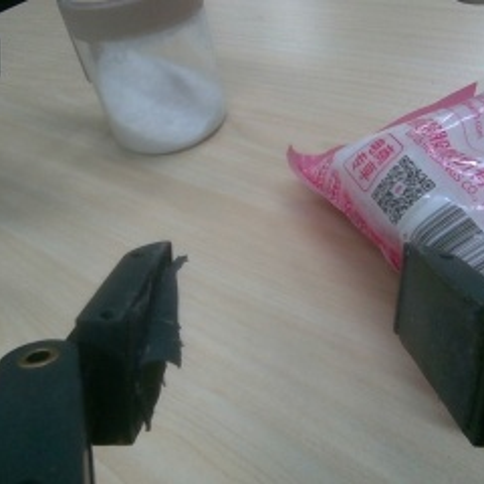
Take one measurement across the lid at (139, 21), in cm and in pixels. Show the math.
Actual span ≈ 6.2 cm
Edges: (65, 21), (182, 21)
Apparent span = 182 − 65 = 117 px
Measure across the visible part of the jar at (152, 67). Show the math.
Actual span ≈ 7.3 cm
Edges: (92, 81), (212, 54)
Apparent span = √((212 − 92)² + (81 − 54)²) = 123 px
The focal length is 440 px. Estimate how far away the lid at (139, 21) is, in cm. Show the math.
Distance = focal length × actual span / apparent span = 440 × 6.2 / 117 = 23.3 cm
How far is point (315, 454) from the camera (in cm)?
14.8
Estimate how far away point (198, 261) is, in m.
0.217
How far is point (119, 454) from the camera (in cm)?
15.9
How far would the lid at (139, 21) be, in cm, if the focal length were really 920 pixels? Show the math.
Distance = focal length × actual span / apparent span = 920 × 6.2 / 117 = 48.8 cm
